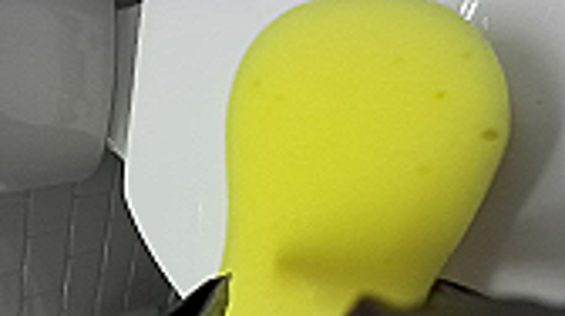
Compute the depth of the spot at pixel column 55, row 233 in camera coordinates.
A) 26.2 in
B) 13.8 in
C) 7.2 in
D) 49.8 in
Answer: A) 26.2 in
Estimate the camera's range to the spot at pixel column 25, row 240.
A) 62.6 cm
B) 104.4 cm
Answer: A) 62.6 cm
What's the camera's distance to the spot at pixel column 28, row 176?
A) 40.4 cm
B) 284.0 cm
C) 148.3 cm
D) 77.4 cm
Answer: A) 40.4 cm
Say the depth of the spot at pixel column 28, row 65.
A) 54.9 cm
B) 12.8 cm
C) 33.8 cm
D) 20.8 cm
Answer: C) 33.8 cm
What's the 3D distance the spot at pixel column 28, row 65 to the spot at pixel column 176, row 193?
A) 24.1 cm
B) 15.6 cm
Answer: A) 24.1 cm
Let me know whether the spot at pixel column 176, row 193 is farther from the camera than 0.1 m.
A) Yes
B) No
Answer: A) Yes
